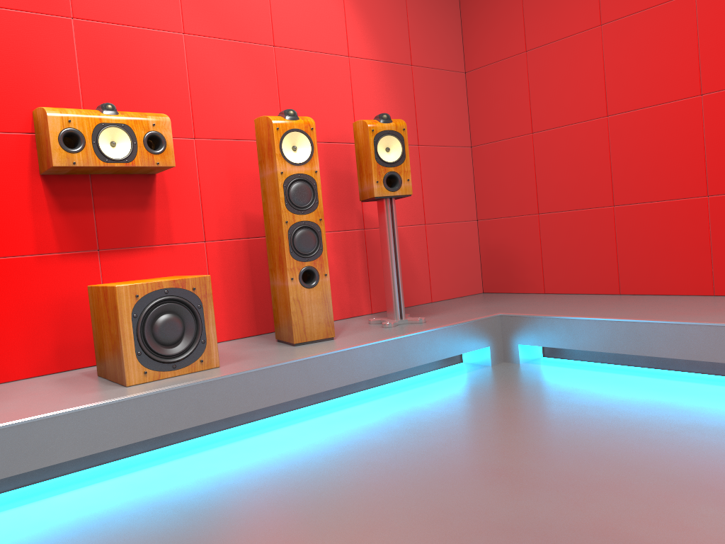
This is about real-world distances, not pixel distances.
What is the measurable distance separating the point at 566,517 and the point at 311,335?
1.54 meters

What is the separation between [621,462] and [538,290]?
2.27m

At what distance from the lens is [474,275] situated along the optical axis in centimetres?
427

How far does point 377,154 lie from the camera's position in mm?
3063

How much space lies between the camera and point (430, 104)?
13.2 feet

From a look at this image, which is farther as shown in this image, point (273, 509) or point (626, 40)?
point (626, 40)

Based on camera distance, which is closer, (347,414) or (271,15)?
(347,414)

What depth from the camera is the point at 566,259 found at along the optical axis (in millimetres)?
3788

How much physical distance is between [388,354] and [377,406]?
0.25 m

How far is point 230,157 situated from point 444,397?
5.18ft

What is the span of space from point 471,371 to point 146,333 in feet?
5.16

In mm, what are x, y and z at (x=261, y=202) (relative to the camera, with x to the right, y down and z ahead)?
(-523, -361, 3254)

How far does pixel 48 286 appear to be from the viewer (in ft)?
8.60

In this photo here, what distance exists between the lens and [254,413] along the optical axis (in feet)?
8.36

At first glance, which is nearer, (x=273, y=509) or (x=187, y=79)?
(x=273, y=509)

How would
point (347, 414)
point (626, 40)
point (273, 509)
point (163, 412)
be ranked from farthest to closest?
point (626, 40) → point (347, 414) → point (163, 412) → point (273, 509)

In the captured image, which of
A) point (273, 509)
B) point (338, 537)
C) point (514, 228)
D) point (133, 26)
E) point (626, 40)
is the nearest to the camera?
point (338, 537)

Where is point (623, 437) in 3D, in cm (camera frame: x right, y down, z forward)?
(82, 52, 197)

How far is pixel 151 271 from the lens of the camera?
2893 millimetres

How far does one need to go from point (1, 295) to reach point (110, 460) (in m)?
0.86

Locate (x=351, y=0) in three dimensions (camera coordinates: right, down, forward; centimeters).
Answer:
(-6, -158, 365)

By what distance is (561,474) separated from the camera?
1725 mm

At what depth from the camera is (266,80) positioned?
129 inches
